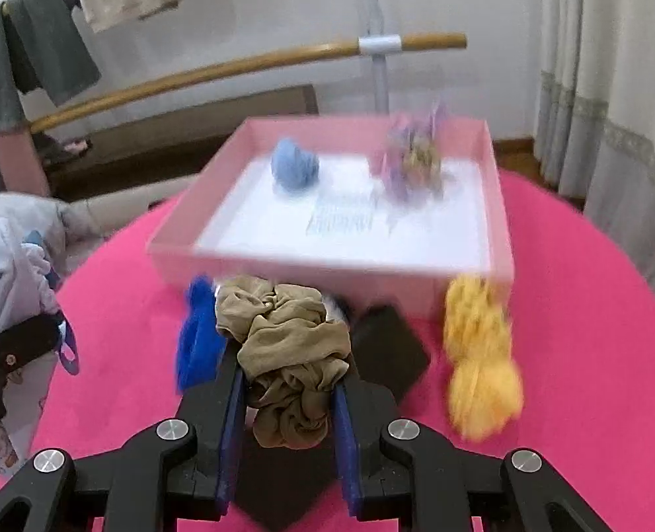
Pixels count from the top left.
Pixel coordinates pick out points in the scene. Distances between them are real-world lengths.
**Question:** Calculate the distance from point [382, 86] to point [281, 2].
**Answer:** 0.51 meters.

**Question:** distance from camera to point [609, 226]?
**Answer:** 1.22 meters.

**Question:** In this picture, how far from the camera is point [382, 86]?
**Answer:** 1.26 meters.

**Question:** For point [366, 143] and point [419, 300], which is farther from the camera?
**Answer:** Point [366, 143].

